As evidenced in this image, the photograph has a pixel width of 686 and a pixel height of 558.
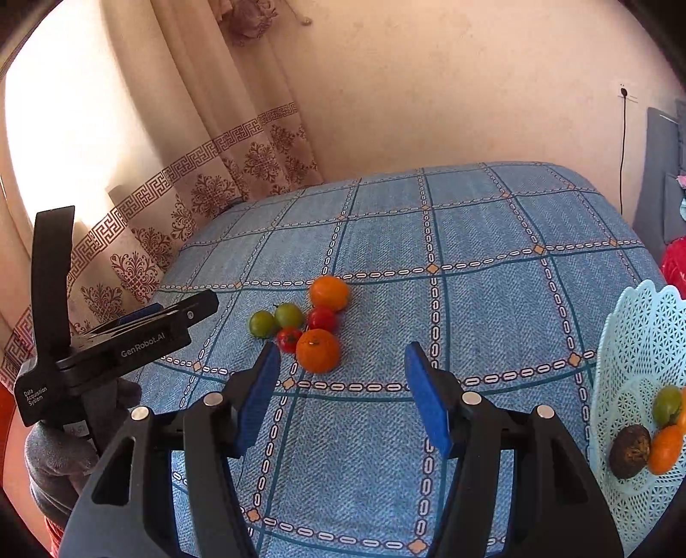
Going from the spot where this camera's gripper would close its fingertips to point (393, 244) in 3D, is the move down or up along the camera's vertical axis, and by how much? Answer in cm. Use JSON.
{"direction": "up", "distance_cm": 8.2}

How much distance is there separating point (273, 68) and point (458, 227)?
0.996 meters

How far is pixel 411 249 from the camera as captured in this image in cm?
29.8

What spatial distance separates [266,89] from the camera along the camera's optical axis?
82.4 centimetres

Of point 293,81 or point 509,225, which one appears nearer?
point 509,225

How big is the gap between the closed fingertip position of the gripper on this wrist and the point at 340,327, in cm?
12.7

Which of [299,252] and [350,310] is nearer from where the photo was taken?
[350,310]

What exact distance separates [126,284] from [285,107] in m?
0.891

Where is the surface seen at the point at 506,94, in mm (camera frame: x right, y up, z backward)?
(634, 711, -662)

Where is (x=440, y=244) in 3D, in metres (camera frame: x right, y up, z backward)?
(0.116, 0.043, -0.288)

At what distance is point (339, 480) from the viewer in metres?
0.153

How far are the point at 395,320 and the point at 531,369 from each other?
0.438 ft

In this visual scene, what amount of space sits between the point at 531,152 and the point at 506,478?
1167 millimetres

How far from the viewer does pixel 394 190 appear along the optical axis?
42.3cm

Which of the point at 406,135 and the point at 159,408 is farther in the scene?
the point at 406,135

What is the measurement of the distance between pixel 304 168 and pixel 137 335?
3.625 feet

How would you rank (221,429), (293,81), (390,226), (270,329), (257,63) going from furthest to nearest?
(293,81), (257,63), (390,226), (270,329), (221,429)

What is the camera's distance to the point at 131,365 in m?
0.101

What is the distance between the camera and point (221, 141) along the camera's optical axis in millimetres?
612

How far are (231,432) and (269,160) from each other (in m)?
0.822

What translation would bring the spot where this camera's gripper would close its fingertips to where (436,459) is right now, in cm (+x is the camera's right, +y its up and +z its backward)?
(6.6, -8.7, -1.4)

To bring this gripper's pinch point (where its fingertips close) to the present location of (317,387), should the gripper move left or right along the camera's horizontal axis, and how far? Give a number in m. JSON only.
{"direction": "left", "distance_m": 0.021}

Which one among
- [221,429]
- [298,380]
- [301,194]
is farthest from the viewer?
[301,194]

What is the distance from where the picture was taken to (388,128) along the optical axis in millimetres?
926

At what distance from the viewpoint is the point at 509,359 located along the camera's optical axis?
17.3cm

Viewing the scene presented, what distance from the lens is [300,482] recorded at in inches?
6.15

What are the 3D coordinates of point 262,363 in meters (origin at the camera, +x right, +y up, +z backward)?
(-0.031, -0.033, -0.099)
